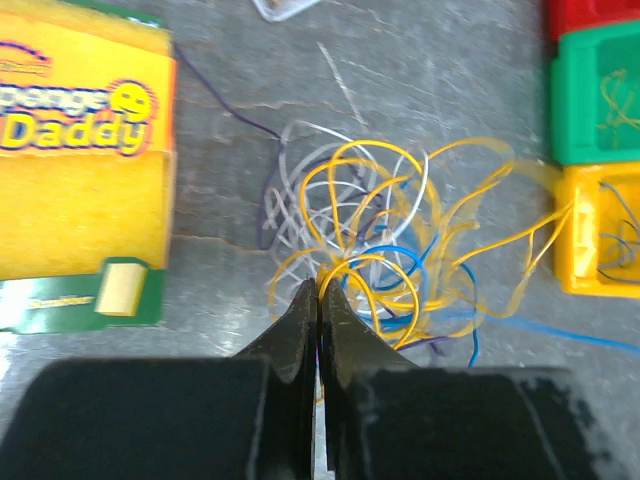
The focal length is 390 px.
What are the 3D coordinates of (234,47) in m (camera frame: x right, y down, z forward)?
(-0.057, -0.121, 0.243)

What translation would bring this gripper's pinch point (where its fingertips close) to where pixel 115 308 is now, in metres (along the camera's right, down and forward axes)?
(-0.080, 0.007, 0.003)

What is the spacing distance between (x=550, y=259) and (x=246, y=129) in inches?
13.03

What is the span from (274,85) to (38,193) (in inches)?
6.24

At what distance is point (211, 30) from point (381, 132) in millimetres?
135

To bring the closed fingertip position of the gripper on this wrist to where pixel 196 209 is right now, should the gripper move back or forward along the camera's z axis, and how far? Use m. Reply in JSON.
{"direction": "forward", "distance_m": 0.084}

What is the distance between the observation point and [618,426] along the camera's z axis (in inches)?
18.35

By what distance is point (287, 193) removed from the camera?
0.26 metres

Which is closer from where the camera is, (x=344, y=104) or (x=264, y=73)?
(x=264, y=73)

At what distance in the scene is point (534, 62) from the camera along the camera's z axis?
0.38 metres

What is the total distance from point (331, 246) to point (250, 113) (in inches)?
4.07

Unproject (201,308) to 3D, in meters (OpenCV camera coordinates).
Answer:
(-0.075, 0.041, 0.235)

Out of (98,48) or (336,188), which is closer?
(98,48)

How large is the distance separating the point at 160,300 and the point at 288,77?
0.561 feet

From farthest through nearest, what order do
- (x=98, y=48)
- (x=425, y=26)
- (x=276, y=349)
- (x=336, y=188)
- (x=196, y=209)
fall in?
1. (x=425, y=26)
2. (x=336, y=188)
3. (x=196, y=209)
4. (x=98, y=48)
5. (x=276, y=349)

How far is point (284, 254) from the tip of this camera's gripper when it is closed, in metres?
0.11

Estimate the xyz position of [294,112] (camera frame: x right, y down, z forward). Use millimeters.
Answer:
(-21, -86, 262)

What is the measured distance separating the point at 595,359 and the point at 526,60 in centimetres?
33.6

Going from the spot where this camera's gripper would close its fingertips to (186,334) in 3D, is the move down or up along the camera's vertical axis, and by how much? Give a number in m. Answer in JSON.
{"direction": "down", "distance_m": 0.036}

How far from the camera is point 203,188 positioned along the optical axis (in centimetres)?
23.5

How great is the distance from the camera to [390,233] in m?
0.30

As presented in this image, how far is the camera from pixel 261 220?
25.2cm

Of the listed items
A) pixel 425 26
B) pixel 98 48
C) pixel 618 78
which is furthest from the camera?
pixel 618 78

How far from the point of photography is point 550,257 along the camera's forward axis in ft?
1.31

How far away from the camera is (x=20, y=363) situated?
0.633ft

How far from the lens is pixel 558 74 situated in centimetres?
36.9

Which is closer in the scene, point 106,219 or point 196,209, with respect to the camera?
point 106,219
